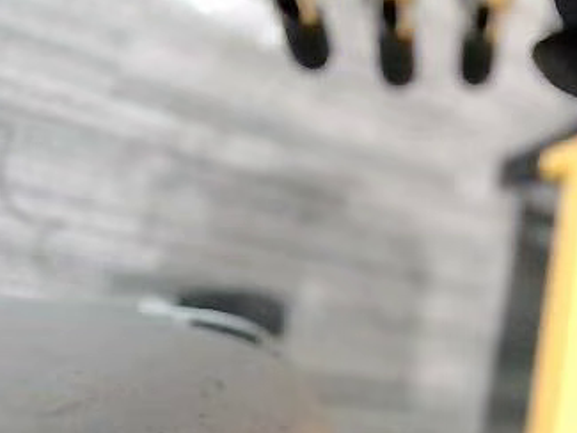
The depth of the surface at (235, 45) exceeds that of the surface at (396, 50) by 41.2 cm.
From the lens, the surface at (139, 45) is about 57.6 cm away.
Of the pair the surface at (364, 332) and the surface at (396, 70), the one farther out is the surface at (364, 332).
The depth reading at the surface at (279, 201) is 58.0 cm.
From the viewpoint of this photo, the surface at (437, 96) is 62.7 cm away.
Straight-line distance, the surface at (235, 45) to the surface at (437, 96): 24.1 cm.
